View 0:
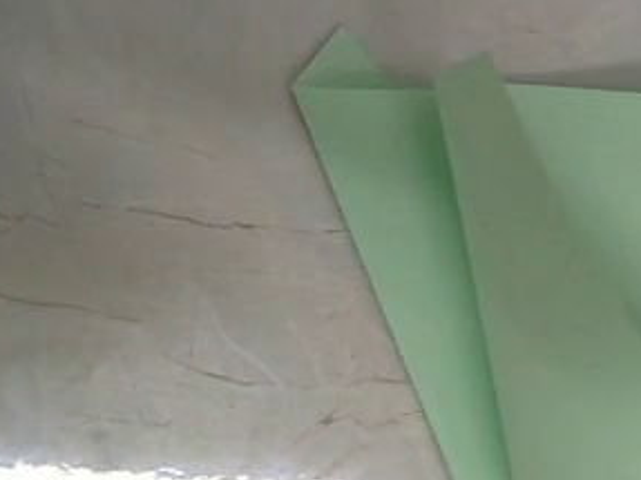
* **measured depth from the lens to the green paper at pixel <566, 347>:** 14 cm
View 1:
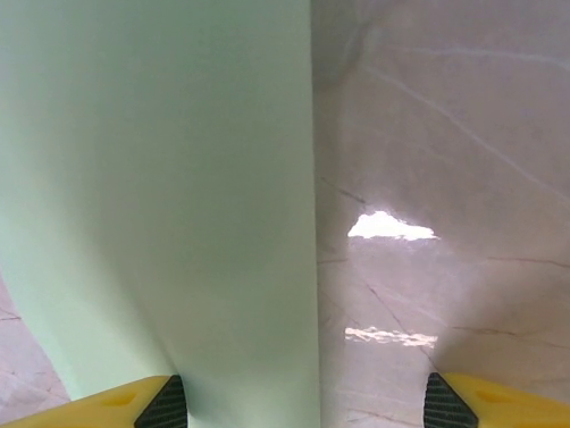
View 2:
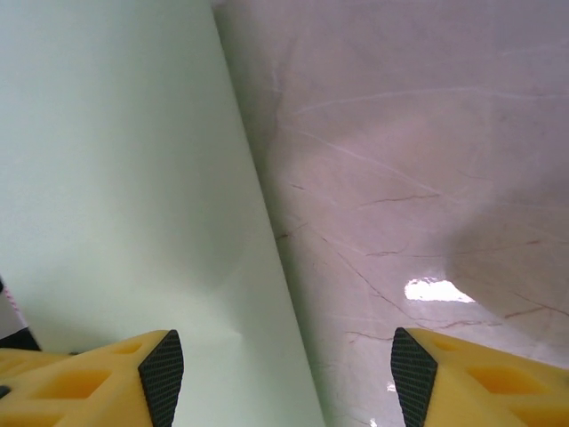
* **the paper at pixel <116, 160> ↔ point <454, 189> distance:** 9 cm
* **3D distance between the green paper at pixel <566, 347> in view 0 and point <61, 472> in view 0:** 8 cm
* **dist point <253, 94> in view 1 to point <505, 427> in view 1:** 6 cm
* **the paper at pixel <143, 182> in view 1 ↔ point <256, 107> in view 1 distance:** 3 cm
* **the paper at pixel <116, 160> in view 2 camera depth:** 9 cm
